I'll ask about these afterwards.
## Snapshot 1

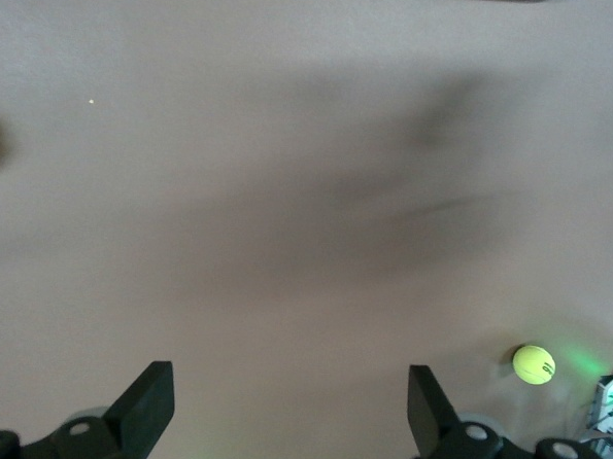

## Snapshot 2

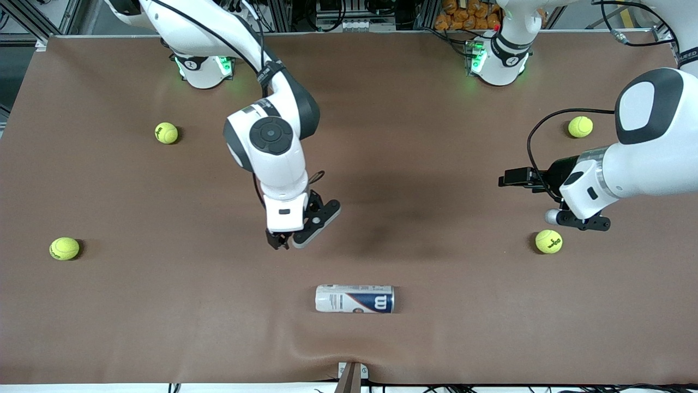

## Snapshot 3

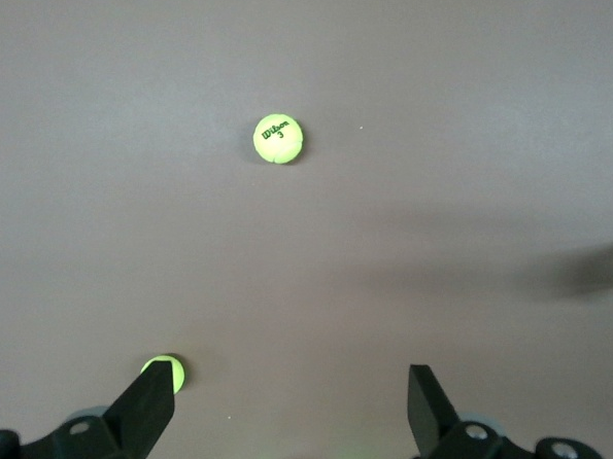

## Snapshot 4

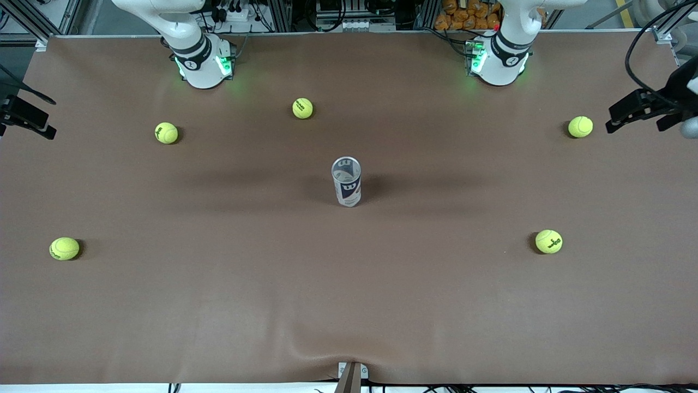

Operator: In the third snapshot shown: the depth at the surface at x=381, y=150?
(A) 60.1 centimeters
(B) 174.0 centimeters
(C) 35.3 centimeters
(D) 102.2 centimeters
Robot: A
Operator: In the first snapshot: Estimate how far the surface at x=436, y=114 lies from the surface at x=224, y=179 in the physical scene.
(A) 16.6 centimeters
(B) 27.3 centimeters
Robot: B
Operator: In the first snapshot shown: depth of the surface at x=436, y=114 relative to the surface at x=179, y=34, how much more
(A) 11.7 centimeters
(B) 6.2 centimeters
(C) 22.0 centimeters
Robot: A
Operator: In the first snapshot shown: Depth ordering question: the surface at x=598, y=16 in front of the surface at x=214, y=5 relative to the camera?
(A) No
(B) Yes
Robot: A
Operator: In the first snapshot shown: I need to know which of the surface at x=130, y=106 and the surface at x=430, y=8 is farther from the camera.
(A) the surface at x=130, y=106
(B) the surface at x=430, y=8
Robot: B
